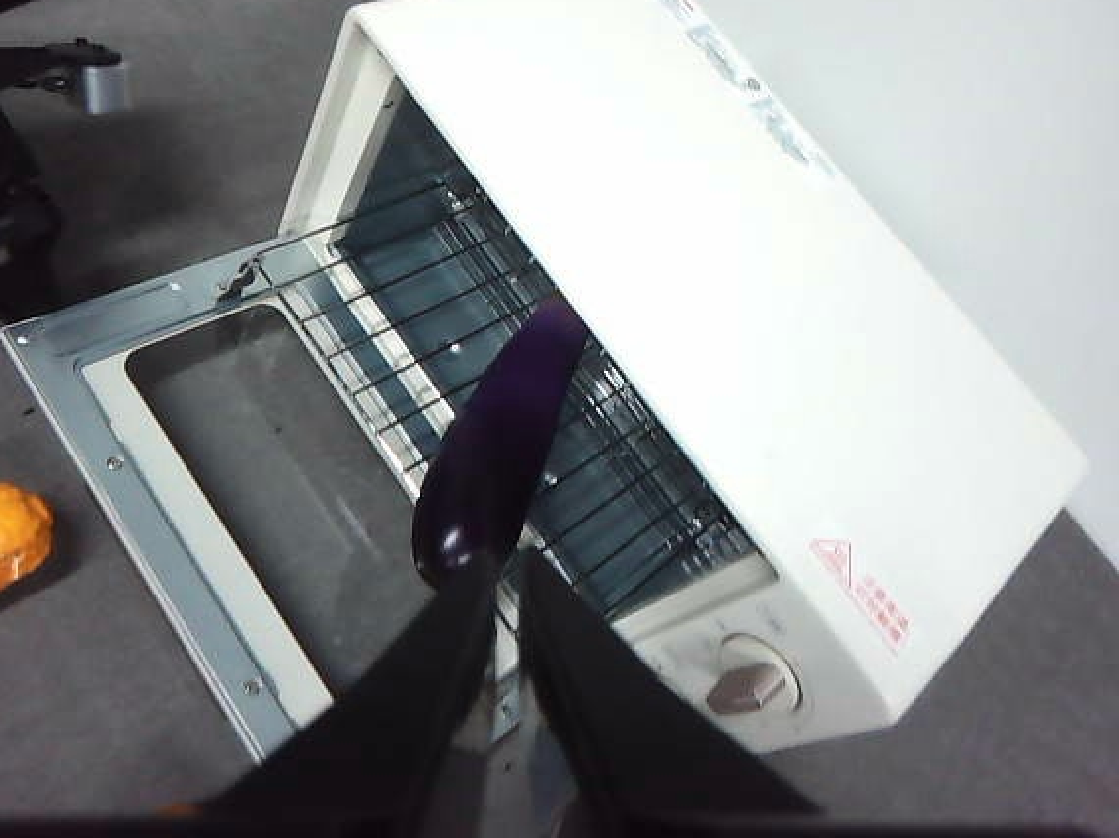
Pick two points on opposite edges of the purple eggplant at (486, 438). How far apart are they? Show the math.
Real size ≈ 3.9 cm
Endpoints: (450, 425), (543, 459)
Size in pixels = √((543 − 450)² + (459 − 425)²) = 99 px
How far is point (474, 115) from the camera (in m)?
0.38
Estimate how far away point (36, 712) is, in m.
0.39
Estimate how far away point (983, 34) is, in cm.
63.5
